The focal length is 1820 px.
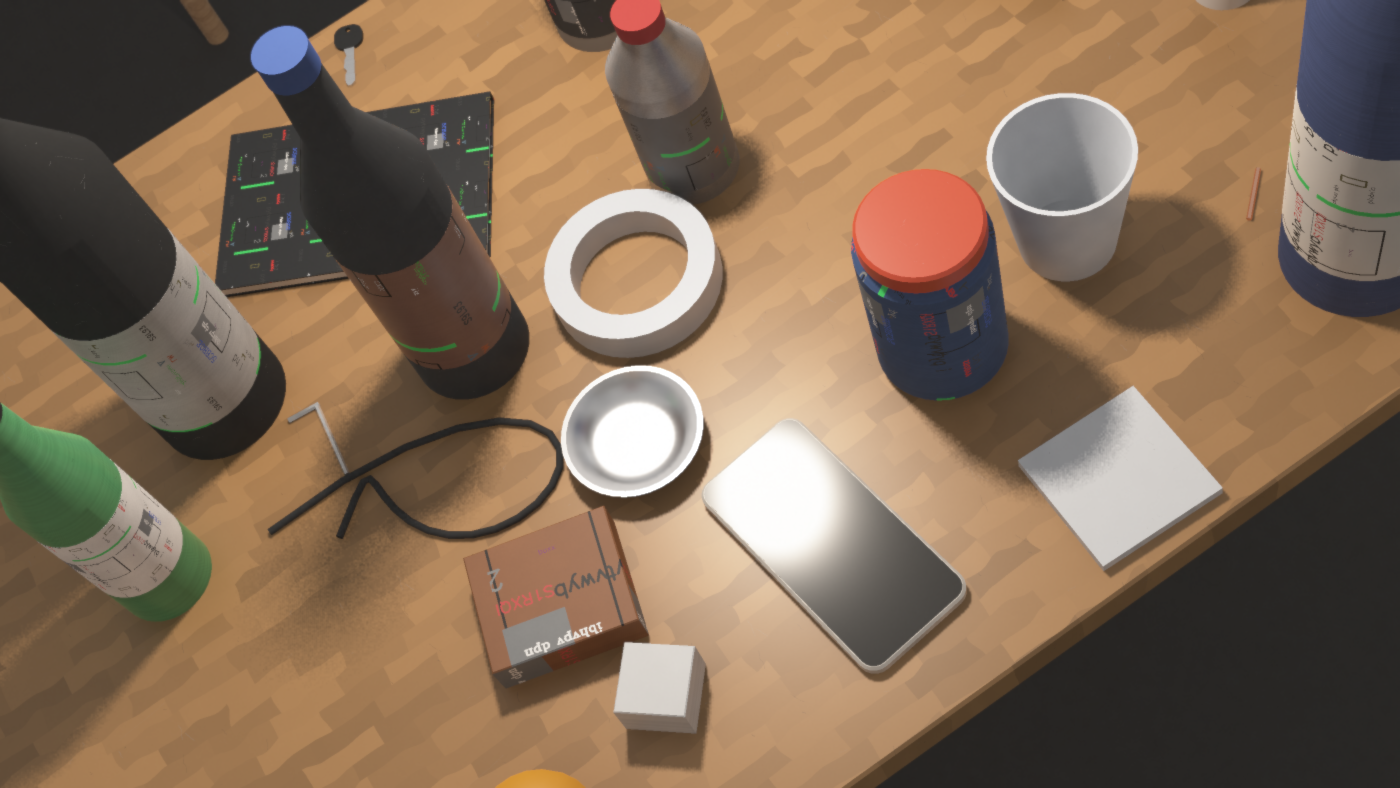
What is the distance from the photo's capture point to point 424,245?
39.70 inches

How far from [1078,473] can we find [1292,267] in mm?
173

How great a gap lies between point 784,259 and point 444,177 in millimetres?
244

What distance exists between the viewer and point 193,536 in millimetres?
1115

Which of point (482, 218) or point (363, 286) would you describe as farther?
point (482, 218)

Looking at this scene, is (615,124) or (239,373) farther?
(615,124)

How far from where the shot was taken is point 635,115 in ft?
3.611

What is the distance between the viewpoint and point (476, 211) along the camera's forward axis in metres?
1.200

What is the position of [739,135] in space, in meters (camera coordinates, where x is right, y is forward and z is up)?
(0.026, 1.196, 0.169)

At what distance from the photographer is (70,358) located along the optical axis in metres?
1.227

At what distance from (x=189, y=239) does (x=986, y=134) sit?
544 millimetres

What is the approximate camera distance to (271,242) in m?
1.224

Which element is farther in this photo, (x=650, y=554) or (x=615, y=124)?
(x=615, y=124)

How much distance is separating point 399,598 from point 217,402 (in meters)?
0.167

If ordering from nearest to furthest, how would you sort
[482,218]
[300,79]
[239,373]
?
[300,79], [239,373], [482,218]

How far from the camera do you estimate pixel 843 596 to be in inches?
40.14

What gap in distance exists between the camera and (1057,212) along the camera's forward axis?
1.011 metres

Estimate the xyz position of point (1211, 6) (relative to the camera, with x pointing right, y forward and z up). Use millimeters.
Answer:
(326, 1161, 247)

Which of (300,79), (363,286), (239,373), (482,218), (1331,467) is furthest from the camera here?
(1331,467)

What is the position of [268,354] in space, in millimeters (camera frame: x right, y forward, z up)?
(-275, 1161, 25)

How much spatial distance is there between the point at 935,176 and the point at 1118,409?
177 mm

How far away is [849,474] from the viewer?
1.054m

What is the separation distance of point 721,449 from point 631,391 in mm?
69
